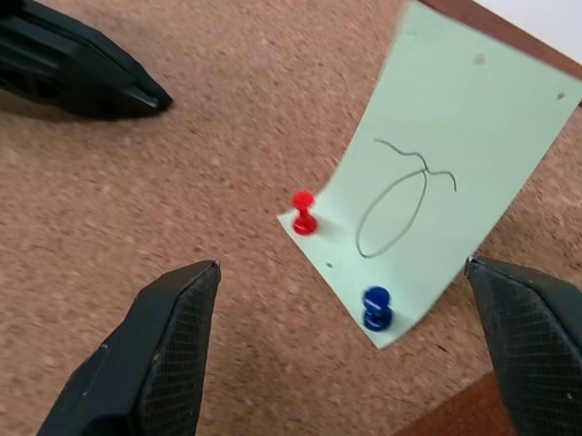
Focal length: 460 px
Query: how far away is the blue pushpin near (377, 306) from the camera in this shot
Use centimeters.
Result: 10.9 centimeters
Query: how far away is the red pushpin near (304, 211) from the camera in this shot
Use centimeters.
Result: 13.0 centimeters
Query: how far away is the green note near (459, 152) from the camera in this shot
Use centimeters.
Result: 11.8 centimeters
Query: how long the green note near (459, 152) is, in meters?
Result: 0.074 meters
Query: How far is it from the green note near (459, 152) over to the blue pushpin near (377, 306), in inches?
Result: 1.8 inches
